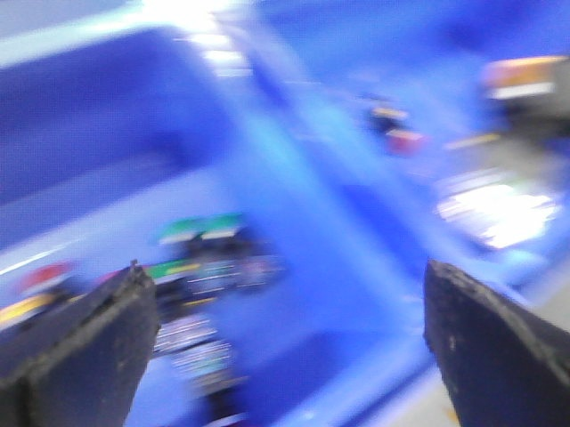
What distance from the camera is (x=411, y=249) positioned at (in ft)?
1.081

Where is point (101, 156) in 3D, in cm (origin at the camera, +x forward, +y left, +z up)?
(44.5, 18.6, 3.8)

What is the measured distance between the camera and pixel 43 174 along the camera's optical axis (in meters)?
0.421

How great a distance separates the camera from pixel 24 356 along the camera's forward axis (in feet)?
0.214

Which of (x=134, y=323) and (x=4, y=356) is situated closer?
(x=4, y=356)

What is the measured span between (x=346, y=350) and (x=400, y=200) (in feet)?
0.487

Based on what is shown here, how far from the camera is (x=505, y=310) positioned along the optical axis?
0.078 m

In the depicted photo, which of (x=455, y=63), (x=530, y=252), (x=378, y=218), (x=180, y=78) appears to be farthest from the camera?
(x=455, y=63)

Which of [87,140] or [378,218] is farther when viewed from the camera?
[87,140]

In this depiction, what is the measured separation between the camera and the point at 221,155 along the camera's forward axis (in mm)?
441

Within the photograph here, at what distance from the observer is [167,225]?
0.443 m

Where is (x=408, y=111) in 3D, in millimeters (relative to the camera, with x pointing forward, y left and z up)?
(583, -163, 109)

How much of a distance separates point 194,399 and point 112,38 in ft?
0.984

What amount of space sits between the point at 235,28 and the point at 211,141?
0.376ft

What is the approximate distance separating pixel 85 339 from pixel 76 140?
37.9 cm

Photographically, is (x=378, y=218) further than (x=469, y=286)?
Yes

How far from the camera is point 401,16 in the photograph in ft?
1.769

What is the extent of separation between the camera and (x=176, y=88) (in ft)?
1.399

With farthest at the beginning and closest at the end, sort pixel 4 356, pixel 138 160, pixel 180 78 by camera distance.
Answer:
1. pixel 138 160
2. pixel 180 78
3. pixel 4 356

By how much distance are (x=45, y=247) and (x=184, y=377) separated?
7.03 inches

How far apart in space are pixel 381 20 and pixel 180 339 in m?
0.415

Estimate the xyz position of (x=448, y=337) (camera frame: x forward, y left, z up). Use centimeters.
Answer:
(9.4, -3.5, -3.1)

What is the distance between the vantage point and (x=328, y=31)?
48.2cm
